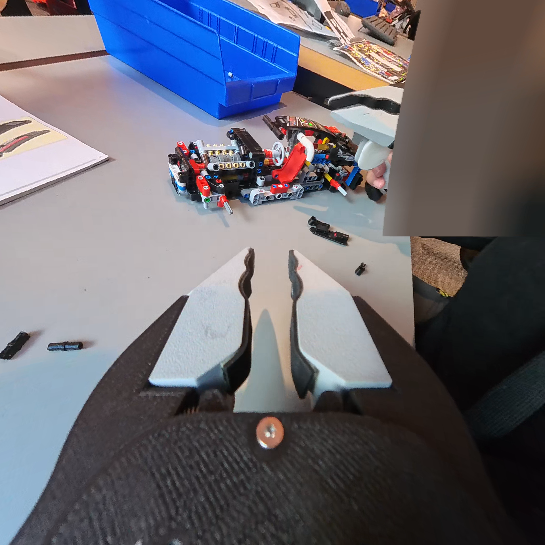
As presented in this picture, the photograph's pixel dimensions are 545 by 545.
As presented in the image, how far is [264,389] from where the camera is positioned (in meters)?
0.158

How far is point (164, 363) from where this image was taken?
0.068 meters

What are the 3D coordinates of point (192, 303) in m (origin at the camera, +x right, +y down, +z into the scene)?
(-0.032, 0.012, 0.091)

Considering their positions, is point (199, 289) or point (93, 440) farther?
point (199, 289)

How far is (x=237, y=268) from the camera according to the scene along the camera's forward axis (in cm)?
11.2

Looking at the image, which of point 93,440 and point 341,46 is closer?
point 93,440

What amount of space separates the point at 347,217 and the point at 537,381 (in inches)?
8.79

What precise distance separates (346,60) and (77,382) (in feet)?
2.258

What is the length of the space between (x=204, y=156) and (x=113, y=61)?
1.175ft

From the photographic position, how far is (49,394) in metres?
0.129

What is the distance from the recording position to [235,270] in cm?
11.1

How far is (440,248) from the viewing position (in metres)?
1.509

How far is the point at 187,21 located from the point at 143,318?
1.238 feet

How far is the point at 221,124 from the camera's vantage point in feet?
1.187

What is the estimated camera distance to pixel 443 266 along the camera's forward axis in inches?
55.34

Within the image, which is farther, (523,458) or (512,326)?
(512,326)

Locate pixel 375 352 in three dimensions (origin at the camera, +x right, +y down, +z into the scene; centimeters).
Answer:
(3.2, 2.5, 7.1)

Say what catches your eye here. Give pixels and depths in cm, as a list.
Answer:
- half-built lego car chassis (259, 168): 25.1 cm
- blue bin (206, 53): 30.5 cm
- grey table (118, 250): 19.2 cm
